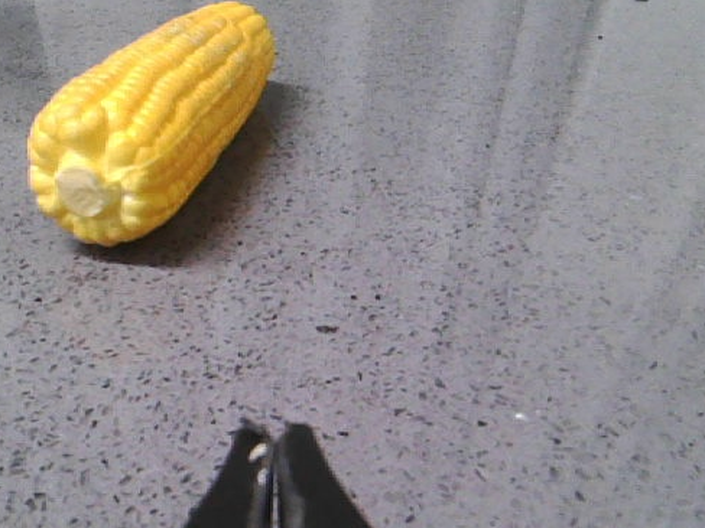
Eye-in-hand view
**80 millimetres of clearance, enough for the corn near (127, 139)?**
yep

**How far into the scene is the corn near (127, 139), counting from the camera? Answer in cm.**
I'd say 20.1 centimetres.

